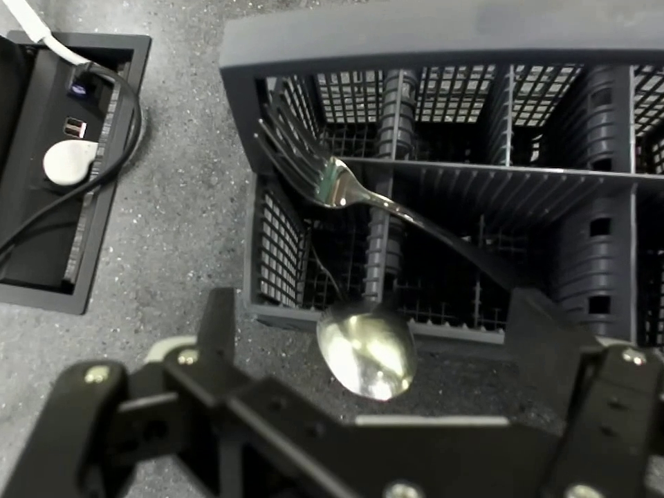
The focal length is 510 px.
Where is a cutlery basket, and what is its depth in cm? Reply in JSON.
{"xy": [471, 180], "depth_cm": 23.1}
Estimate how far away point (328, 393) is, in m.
0.33
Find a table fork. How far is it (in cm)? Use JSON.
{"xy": [344, 187], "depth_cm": 22.2}
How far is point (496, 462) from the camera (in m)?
0.09
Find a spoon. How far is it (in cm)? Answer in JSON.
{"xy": [370, 355], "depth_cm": 19.5}
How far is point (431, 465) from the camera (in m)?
0.08
